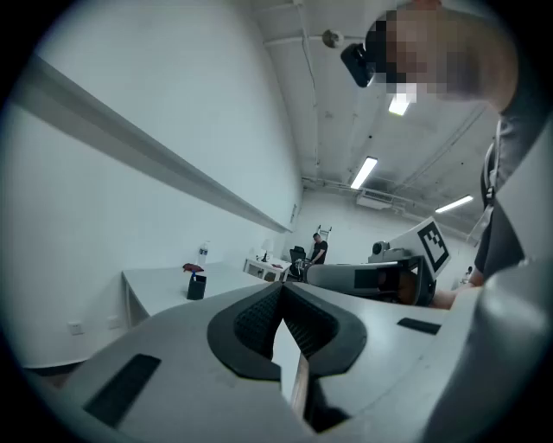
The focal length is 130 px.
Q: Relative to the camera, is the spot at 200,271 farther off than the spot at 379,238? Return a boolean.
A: False
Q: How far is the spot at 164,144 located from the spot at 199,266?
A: roughly 89.5 cm
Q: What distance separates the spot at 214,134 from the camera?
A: The depth is 72.2 cm.
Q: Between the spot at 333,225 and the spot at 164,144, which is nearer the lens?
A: The closer one is the spot at 164,144.
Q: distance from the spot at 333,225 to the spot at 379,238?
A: Somewhere around 143.0 cm.
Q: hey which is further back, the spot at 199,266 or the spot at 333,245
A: The spot at 333,245, I'd say.
